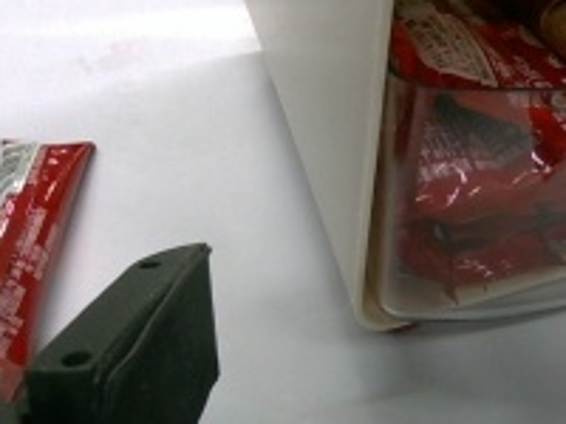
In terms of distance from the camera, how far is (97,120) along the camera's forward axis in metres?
0.23

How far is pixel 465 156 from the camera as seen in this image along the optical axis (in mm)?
106

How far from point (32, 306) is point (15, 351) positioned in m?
0.01

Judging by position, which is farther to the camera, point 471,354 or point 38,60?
point 38,60

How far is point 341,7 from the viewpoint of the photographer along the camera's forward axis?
0.10 metres

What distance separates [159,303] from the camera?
3.33 inches

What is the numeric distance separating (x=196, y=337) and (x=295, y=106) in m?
0.09

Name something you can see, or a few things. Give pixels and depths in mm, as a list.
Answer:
- red snack stick [7,278]: 154 mm

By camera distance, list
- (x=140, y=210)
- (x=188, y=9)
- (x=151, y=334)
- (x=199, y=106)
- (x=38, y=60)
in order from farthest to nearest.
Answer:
(x=188, y=9) > (x=38, y=60) > (x=199, y=106) > (x=140, y=210) > (x=151, y=334)

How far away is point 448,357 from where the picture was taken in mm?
147

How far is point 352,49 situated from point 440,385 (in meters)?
0.08

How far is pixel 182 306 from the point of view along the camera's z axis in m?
0.09

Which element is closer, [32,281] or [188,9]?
[32,281]

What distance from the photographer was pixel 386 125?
0.321 feet

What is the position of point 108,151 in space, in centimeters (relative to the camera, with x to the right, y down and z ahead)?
(-5.5, -2.0, 21.3)

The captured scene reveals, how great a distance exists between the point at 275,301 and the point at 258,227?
28mm

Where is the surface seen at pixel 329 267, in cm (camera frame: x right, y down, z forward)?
(1.3, 1.5, 17.1)

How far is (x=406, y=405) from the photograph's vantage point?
0.14 metres
